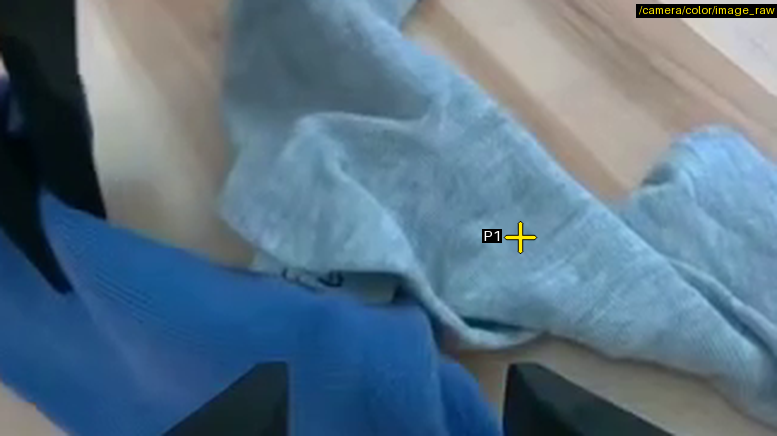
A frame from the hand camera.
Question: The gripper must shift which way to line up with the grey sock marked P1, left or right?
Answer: right

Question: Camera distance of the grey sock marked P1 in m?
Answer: 0.161m

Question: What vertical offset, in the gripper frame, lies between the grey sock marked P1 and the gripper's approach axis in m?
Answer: up by 0.006m

